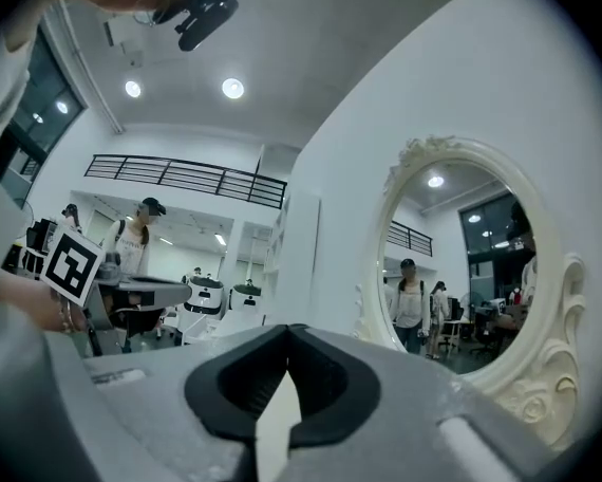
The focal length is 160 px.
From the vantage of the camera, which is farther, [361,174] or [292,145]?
[292,145]

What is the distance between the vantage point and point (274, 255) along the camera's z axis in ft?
5.168

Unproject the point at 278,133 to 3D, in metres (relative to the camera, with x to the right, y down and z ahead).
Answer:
(-0.627, -3.162, 4.156)

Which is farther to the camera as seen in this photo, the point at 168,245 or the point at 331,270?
the point at 168,245

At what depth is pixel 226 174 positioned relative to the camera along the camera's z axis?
3.618 m

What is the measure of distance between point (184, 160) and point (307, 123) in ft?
11.888

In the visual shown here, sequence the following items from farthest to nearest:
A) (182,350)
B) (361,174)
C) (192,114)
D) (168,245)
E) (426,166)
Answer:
(168,245) > (192,114) > (361,174) > (426,166) > (182,350)

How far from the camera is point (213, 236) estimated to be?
4170 mm

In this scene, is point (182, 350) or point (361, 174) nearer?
point (182, 350)

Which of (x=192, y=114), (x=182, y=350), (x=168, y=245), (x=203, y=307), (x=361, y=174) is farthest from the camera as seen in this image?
(x=168, y=245)

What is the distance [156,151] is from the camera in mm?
3269

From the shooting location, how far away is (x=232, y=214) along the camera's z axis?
3.280 metres

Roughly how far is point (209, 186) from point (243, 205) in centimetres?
99.5

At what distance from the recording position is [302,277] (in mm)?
1108

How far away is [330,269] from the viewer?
937mm

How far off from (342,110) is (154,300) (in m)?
1.878

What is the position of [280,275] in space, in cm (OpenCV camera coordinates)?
(-13.8, 23.3, 105.6)

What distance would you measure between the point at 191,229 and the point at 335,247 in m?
4.394

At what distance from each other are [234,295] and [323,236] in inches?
69.38

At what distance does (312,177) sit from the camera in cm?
182.0

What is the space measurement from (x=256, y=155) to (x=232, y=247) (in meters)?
2.968

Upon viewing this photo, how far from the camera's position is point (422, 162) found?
41.6 centimetres

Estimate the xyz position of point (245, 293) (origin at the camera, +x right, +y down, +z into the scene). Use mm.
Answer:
(-810, 773, 2192)
